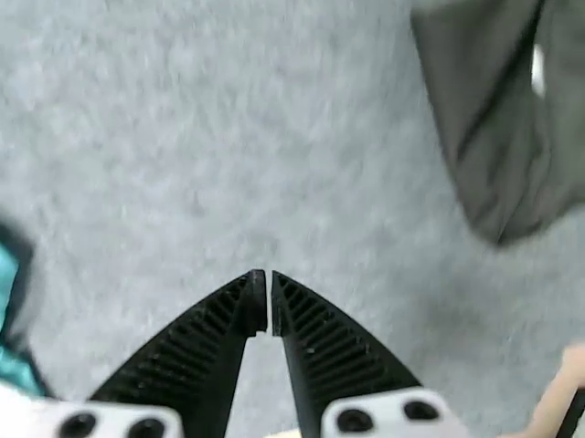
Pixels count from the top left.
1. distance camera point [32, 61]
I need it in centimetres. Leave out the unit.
24.6
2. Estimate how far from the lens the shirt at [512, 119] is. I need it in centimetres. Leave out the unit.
23.5
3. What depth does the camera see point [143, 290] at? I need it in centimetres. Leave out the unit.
27.0
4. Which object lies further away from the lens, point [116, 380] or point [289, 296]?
point [289, 296]
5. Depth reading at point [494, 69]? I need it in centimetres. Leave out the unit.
22.9
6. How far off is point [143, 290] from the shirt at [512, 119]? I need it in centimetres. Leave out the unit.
24.6
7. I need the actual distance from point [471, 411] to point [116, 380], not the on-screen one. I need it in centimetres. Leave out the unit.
26.2
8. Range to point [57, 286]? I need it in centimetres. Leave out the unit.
27.3
